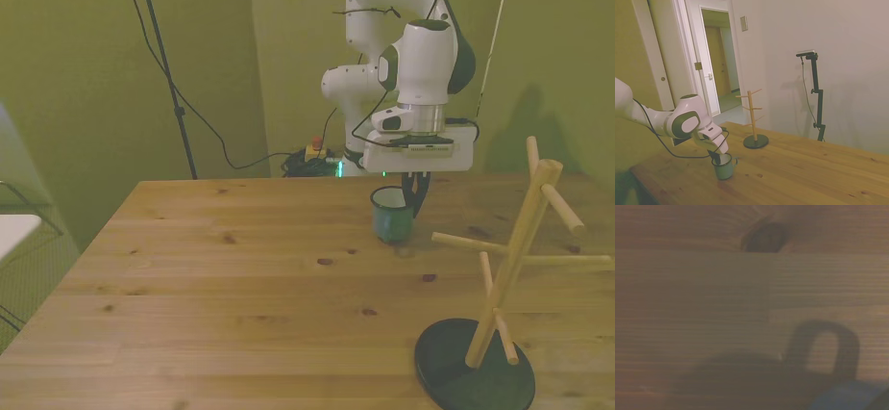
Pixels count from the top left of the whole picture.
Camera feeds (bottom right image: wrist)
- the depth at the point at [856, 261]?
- About 22 centimetres
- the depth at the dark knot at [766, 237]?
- About 22 centimetres
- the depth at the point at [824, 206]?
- About 23 centimetres
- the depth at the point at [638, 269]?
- About 21 centimetres
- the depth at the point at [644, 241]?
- About 21 centimetres
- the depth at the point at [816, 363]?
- About 20 centimetres
